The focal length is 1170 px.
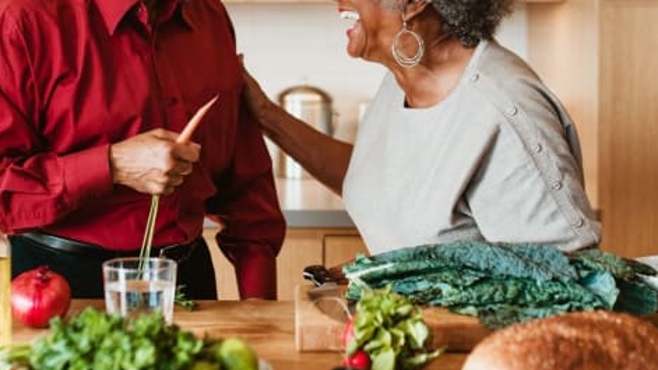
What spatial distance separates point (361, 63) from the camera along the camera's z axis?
3883mm

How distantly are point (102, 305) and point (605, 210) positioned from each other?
5.69 ft

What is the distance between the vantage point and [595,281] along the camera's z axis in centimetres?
162

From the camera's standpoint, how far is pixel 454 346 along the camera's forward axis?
1.56m

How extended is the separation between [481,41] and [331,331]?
0.95m

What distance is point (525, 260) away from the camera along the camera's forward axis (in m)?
1.64

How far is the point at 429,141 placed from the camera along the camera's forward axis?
2.24 metres

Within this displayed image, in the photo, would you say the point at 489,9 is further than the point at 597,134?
No

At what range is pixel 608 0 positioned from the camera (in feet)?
10.2

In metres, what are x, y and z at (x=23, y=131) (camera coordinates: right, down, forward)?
(-0.54, -0.09, 2.05)

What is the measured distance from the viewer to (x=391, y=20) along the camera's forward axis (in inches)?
90.7

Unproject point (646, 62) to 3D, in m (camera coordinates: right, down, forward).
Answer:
(0.84, -0.33, 3.13)

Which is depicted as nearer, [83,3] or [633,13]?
[83,3]

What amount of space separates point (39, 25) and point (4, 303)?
0.76 meters

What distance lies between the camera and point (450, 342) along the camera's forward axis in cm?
156

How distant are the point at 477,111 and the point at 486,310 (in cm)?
64

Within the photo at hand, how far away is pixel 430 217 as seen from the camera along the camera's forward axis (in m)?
2.19

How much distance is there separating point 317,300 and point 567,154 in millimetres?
661

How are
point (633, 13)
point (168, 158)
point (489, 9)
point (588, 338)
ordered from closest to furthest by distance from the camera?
1. point (588, 338)
2. point (168, 158)
3. point (489, 9)
4. point (633, 13)

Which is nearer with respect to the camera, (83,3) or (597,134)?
(83,3)

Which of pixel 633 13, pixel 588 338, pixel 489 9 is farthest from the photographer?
pixel 633 13

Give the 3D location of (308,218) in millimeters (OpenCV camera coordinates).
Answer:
(-57, 90, 3168)

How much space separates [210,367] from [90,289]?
935mm
